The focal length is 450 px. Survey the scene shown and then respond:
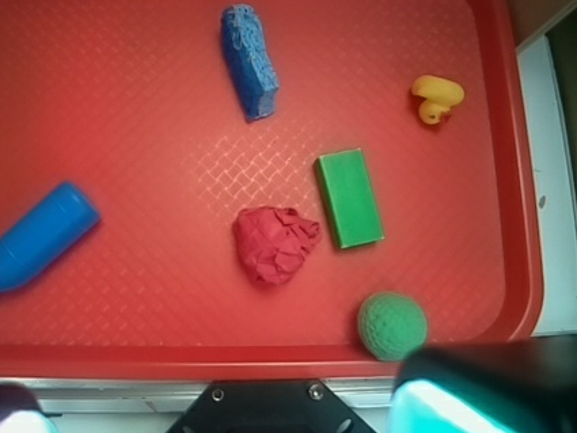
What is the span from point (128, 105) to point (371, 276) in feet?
0.665

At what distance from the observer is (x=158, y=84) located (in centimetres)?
30.4

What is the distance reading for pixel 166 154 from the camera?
29.7 centimetres

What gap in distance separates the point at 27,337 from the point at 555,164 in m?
0.401

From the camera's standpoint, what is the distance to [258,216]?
27.5 cm

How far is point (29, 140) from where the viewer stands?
287 mm

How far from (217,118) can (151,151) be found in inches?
2.00

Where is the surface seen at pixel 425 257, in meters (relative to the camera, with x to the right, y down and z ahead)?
(0.094, 0.028, 0.318)

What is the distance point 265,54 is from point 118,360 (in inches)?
8.64

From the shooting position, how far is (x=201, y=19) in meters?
0.318

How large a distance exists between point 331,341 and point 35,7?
0.316 metres

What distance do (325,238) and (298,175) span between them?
0.152 feet

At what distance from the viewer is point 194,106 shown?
1.004 ft

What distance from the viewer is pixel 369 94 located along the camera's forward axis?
33.0 cm

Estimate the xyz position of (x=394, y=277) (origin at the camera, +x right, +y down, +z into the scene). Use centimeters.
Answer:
(7.2, 4.1, 31.3)

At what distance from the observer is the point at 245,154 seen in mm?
308

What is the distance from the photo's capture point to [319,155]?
317mm

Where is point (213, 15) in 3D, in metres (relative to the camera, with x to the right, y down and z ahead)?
(-0.053, -0.145, 0.320)
